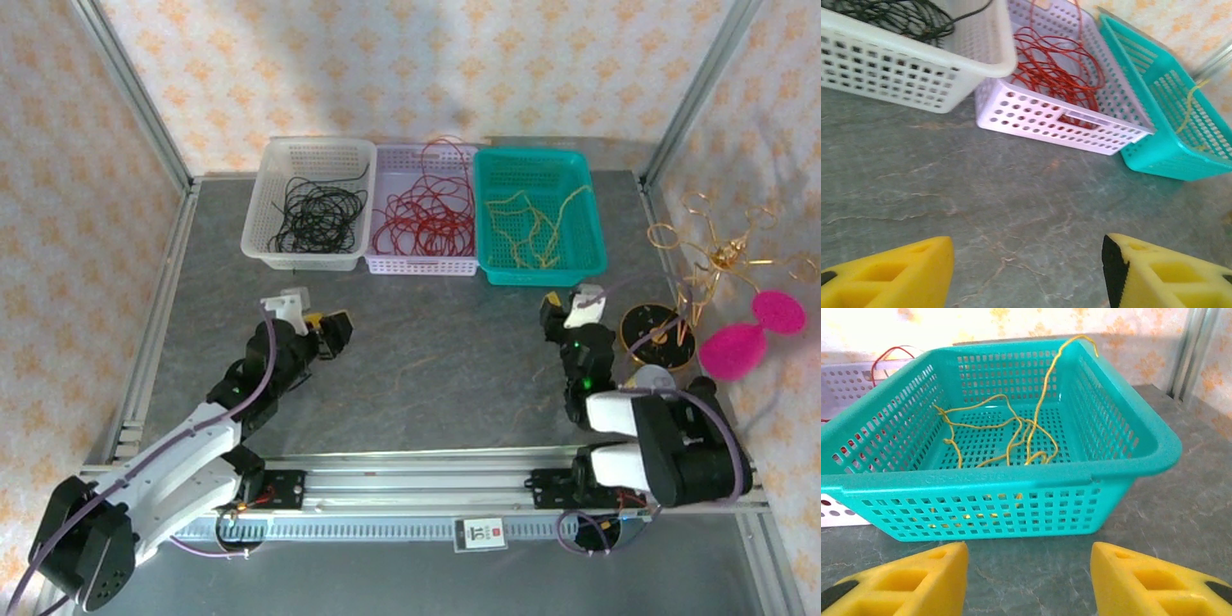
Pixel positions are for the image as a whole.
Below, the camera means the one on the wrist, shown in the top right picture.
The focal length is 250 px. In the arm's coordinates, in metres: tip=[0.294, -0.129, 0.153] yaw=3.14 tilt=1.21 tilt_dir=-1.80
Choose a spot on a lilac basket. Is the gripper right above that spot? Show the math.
Lilac basket: pixel (1078, 131)
Going straight down, the gripper lands at: (931, 306)
Gap right in the picture ~ 0.139 m
Gap up in the picture ~ 0.213 m
Picture right, in the arm's axes = (cos(yaw), sin(yaw)) = (cos(3.14), sin(3.14)) = (-1.000, 0.002)
Picture up, in the arm's axes = (-sin(yaw), cos(yaw)) = (-0.002, -1.000)
Move = gap right * picture right + gap up * picture up = 0.139 * (-1.000, 0.002) + 0.213 * (-0.002, -1.000) = (-0.139, -0.213) m
Goal = tip + move = (0.294, -0.129) + (-0.139, -0.213) = (0.155, -0.342) m
Length of the move = sqrt((-0.139)**2 + (-0.213)**2) = 0.254 m
Lined up (within 0.02 m)? 0.254 >= 0.02, so no
